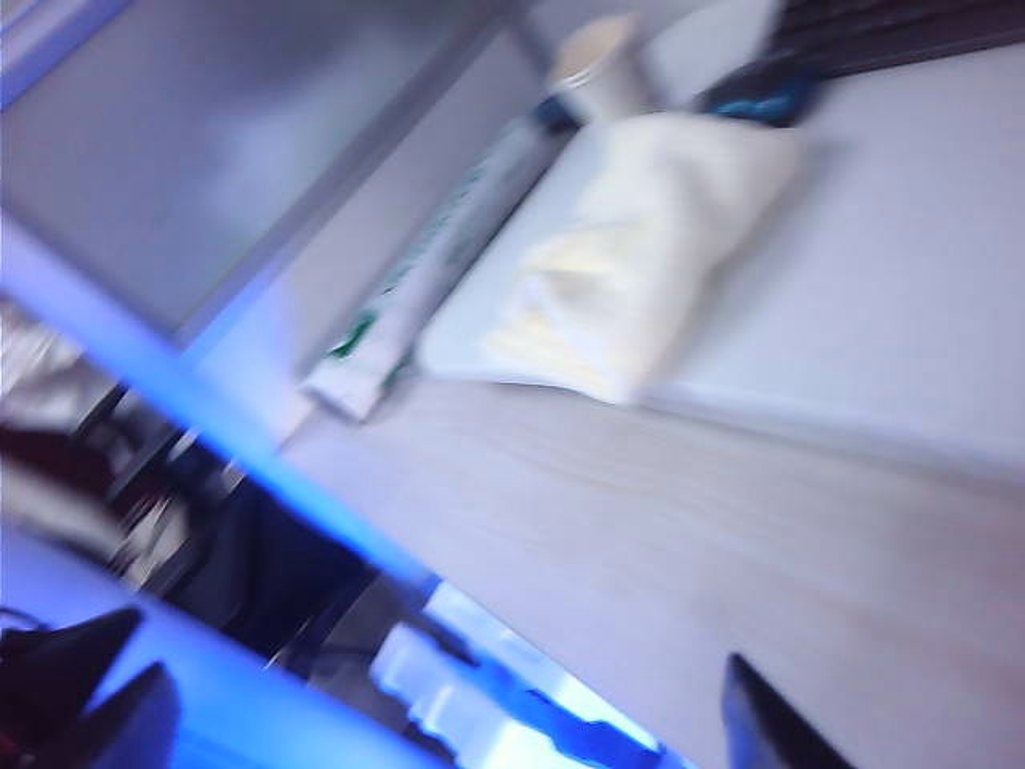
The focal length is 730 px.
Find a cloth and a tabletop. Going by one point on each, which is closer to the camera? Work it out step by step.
Cloth: pixel (643, 258), depth ≈ 42.3 cm
Tabletop: pixel (769, 529), depth ≈ 37.5 cm
Comparison: 37.5 < 42.3
Closer to the camera: tabletop
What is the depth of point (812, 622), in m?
0.33
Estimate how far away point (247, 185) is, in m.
0.77
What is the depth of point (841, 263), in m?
0.38
